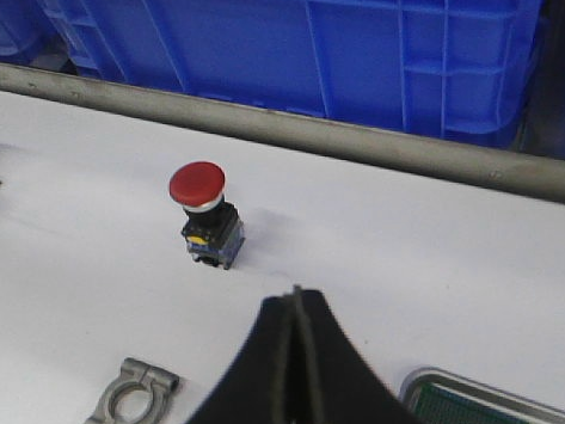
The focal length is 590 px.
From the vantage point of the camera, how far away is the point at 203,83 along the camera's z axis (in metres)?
0.514

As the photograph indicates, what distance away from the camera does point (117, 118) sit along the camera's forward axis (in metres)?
0.573

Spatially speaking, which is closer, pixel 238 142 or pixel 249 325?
pixel 249 325

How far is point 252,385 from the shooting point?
3.23 inches

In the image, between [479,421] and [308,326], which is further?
[479,421]

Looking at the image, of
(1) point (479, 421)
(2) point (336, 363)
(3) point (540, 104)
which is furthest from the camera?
(3) point (540, 104)

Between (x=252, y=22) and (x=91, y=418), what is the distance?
284 mm

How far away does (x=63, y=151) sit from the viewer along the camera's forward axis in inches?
21.72

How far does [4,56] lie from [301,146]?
335mm

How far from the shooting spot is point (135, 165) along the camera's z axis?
20.64 inches

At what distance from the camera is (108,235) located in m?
0.473

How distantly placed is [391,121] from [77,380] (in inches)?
11.44

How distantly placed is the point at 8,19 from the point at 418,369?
0.494m

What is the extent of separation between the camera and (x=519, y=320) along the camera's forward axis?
1.235 ft

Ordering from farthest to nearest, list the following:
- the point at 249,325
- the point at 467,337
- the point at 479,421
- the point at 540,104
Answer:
the point at 540,104 → the point at 249,325 → the point at 467,337 → the point at 479,421

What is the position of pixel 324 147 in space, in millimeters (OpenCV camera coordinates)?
(36, -55, 499)

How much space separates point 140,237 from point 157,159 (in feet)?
0.292

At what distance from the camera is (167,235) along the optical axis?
18.29 inches

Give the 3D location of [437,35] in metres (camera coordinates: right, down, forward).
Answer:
(0.098, -0.112, 0.368)

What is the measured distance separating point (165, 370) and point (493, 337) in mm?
206

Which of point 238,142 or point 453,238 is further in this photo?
point 238,142

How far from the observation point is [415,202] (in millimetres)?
451

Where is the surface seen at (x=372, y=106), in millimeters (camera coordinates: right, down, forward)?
(70, -82, 453)
